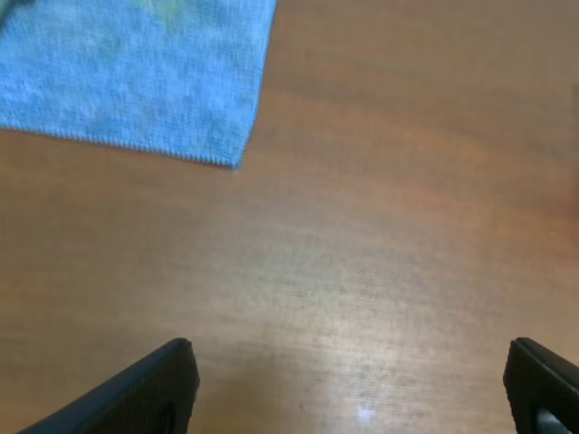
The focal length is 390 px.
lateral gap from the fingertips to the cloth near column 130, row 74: left 5.8 in
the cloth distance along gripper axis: 7.2 in
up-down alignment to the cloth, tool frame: up 1.8 in
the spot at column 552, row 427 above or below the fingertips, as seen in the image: below
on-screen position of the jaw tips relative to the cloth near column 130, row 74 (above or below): below
